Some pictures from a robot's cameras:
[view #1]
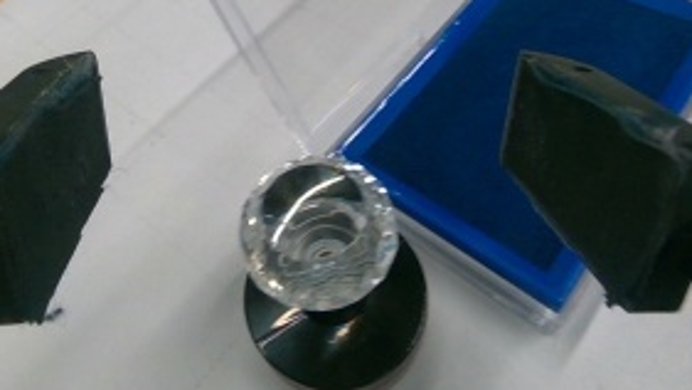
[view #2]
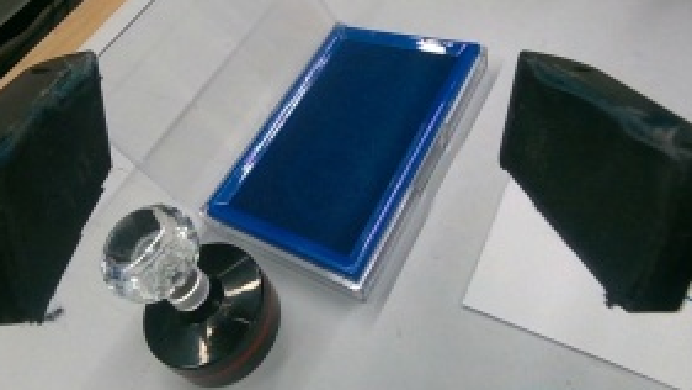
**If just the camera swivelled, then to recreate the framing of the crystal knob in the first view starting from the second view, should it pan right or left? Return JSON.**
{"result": "left"}

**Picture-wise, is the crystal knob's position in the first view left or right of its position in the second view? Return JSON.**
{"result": "right"}

